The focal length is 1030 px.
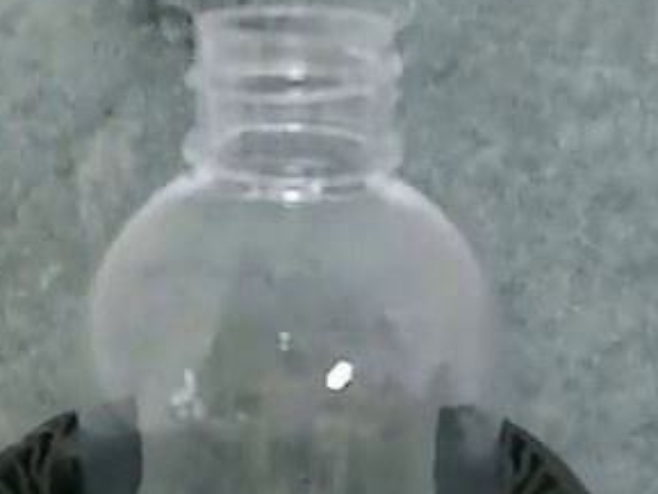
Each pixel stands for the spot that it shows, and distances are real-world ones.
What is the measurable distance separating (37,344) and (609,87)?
164 millimetres

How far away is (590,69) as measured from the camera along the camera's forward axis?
286 millimetres

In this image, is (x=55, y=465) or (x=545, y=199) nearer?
(x=55, y=465)

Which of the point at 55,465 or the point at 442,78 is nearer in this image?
the point at 55,465

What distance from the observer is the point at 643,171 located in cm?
26.2

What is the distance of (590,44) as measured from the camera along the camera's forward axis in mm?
292

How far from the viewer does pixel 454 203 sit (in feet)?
0.866

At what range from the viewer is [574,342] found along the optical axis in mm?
235

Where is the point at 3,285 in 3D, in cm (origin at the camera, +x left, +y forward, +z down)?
(8.5, 26.5, 1.0)

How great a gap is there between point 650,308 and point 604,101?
2.61 inches

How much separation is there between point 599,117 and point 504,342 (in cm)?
7.5

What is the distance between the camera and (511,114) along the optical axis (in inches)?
11.02

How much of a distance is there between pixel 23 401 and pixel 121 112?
0.324 feet

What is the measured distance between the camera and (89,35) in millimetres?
330

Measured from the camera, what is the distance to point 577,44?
293 mm

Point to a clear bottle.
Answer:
(297, 292)

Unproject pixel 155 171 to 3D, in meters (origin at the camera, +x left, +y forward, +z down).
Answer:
(0.048, 0.284, -0.021)
